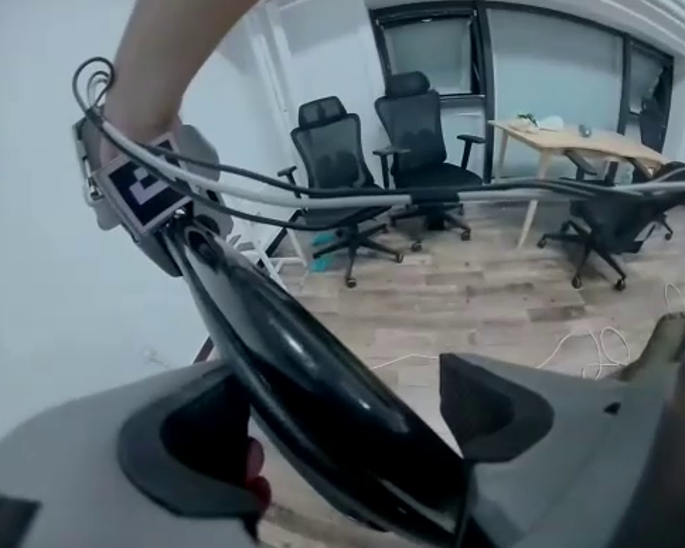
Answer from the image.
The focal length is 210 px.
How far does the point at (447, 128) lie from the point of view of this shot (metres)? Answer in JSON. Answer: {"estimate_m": 1.637}
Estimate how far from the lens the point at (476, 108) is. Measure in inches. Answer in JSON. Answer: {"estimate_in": 57.4}
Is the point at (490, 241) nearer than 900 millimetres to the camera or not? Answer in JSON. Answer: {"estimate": false}
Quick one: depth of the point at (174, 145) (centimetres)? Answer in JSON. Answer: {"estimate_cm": 11.3}
